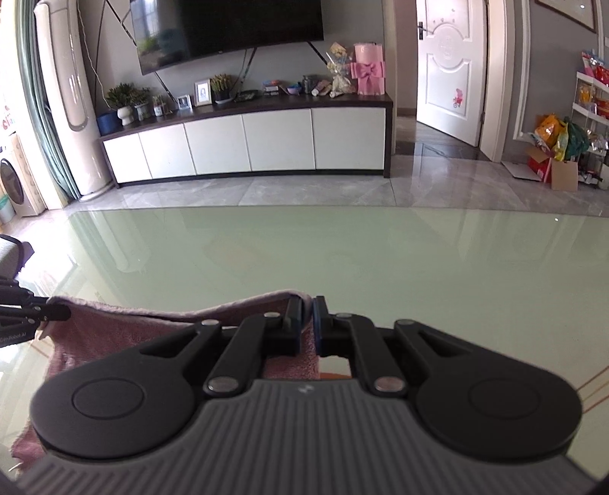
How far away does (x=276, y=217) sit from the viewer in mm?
439

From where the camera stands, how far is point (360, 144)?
1424 millimetres

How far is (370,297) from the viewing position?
0.303 metres

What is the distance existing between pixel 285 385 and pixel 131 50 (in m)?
2.339

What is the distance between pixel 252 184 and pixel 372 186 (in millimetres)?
672

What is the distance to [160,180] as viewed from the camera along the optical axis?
69.98 inches

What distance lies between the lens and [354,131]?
1.379 meters

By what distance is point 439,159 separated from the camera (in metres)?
1.733

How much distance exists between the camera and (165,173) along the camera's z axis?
1.715 metres

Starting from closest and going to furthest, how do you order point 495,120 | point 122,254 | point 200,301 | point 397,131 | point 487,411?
point 487,411 → point 200,301 → point 122,254 → point 495,120 → point 397,131

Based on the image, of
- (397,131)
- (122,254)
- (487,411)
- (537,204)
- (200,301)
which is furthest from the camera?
(397,131)

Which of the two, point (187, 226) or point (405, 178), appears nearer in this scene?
point (187, 226)

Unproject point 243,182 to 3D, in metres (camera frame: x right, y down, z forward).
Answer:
(-0.393, -0.316, 1.614)

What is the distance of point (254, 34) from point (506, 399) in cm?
175.8

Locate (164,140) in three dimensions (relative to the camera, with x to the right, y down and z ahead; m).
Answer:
(-0.924, -0.611, 1.562)

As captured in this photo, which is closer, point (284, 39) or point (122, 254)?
point (122, 254)

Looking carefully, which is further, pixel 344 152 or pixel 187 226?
pixel 344 152

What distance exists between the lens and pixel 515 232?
1.189 ft

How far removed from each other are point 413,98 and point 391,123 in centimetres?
141.4

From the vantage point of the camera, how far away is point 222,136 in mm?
1505

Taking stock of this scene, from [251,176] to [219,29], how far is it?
3.138 ft

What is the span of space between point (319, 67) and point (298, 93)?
0.707 ft

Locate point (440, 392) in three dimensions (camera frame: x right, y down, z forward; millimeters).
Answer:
(29, 35, 51)
